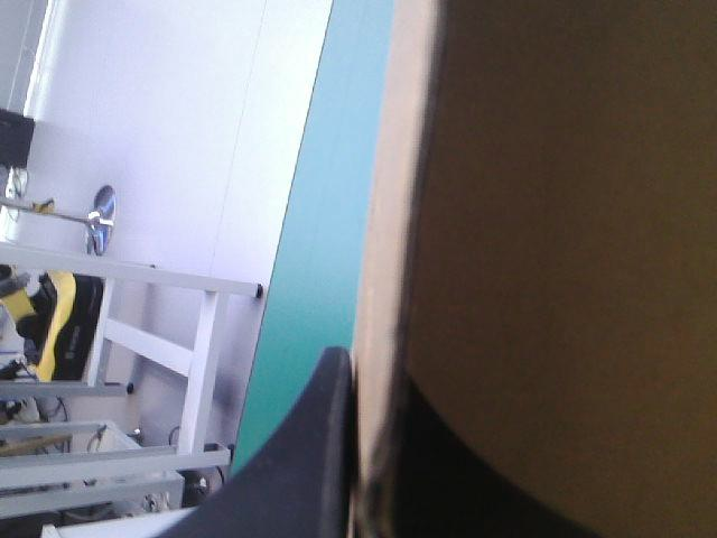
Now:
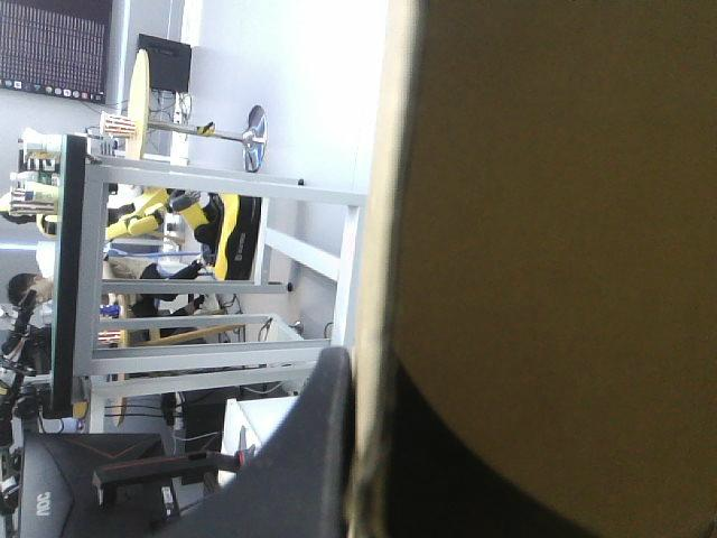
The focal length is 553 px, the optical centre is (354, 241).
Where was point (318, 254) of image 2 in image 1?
[168, 347]
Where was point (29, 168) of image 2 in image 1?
out of view
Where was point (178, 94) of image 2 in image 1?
[13, 169]
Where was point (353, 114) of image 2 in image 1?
[214, 200]
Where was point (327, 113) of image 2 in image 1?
[186, 198]
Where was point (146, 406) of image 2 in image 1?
out of view
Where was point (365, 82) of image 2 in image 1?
[229, 169]
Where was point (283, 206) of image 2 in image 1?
[130, 293]
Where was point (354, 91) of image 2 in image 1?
[217, 177]
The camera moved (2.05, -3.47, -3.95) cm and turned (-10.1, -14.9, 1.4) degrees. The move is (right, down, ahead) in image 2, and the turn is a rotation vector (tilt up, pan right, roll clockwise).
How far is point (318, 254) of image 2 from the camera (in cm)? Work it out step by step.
Same point in image 1: (168, 347)
Lens distortion: small
Without the rotation = (168, 347) rotated by (10.1, 14.9, -1.4) degrees = (322, 248)
Shift in y = 248 - 254 = -6 px, too small to triangulate
Estimated depth ≈ 257.3 cm
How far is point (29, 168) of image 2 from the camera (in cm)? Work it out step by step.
Same point in image 1: out of view, so can't triangulate
Estimated depth ≈ 260.4 cm
